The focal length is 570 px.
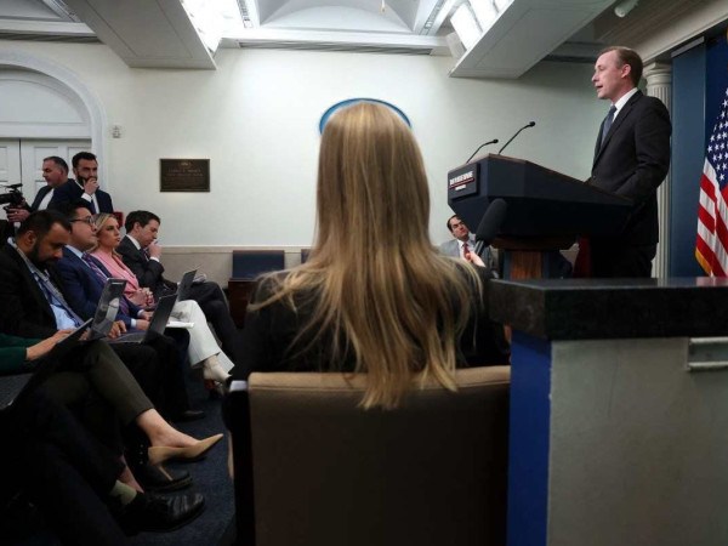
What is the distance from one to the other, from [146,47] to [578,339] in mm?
4789

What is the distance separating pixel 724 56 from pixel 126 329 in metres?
3.86

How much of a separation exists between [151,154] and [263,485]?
4.91 metres

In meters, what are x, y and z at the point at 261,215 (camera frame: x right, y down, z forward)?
(-0.94, -0.53, 5.27)

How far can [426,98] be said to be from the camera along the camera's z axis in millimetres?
5298

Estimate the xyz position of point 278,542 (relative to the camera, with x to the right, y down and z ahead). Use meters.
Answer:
(-0.11, 0.34, 0.72)

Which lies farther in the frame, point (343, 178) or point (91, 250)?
point (91, 250)

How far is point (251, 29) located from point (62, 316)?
11.5ft

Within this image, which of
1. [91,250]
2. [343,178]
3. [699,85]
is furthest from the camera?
[699,85]

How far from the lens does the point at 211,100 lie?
5.14 meters

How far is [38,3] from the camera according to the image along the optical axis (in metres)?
4.77

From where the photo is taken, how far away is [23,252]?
2199 millimetres

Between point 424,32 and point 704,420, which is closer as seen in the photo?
point 704,420

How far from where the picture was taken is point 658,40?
3881 mm

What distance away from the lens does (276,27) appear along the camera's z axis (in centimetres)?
500

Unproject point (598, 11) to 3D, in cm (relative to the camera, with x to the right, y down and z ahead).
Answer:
(158, -176, 378)

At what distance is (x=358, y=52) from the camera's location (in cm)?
522

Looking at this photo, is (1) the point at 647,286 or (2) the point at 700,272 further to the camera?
(2) the point at 700,272

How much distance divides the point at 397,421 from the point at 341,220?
0.34 metres

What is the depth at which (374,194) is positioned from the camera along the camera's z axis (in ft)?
2.85

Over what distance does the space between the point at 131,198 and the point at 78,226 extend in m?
2.44

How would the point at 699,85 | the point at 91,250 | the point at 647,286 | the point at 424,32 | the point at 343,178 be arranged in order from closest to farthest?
1. the point at 647,286
2. the point at 343,178
3. the point at 91,250
4. the point at 699,85
5. the point at 424,32

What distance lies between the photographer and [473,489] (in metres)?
0.73
